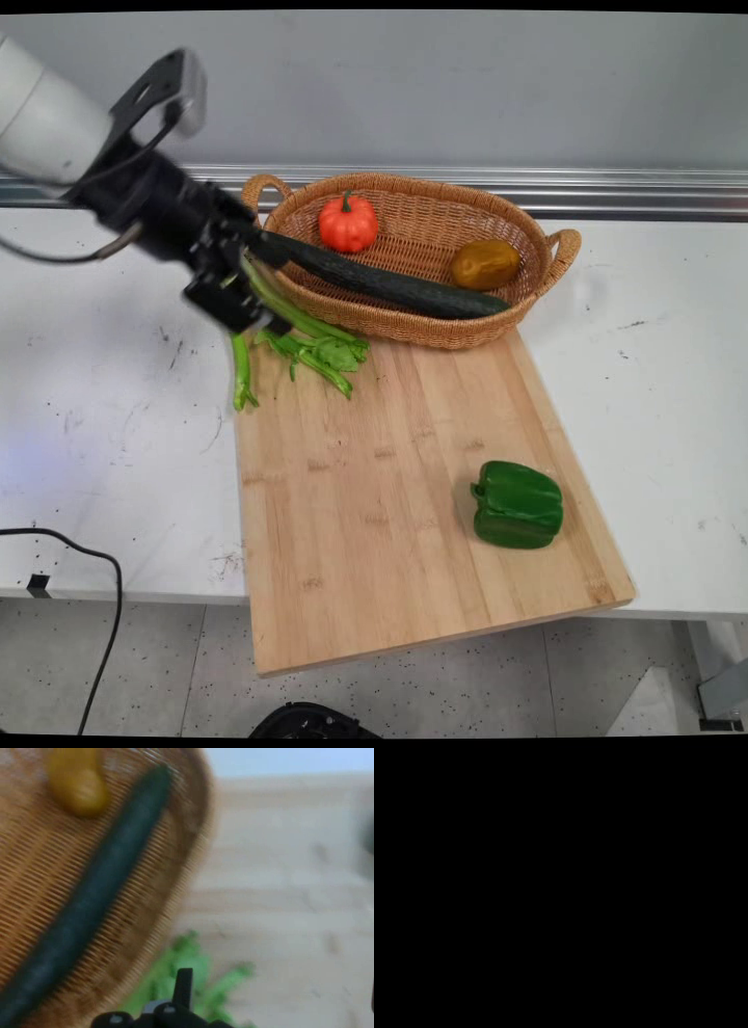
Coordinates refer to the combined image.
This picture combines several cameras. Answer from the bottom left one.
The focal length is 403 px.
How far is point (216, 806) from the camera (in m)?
0.359
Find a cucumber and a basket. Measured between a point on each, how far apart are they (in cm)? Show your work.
Cucumber: pixel (87, 908), depth ≈ 33.9 cm
Basket: pixel (40, 848), depth ≈ 40.9 cm
Gap in the image plane ≈ 9.2 cm
Depth gap = 40.9 − 33.9 = 7.0 cm
Total distance = √(gap in the image plane² + depth gap²) = √(9.2² + 7.0²) = 11.6 cm
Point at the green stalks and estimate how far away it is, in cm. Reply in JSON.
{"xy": [165, 980], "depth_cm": 36.1}
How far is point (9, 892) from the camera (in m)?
0.388
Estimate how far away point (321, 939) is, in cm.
38.8
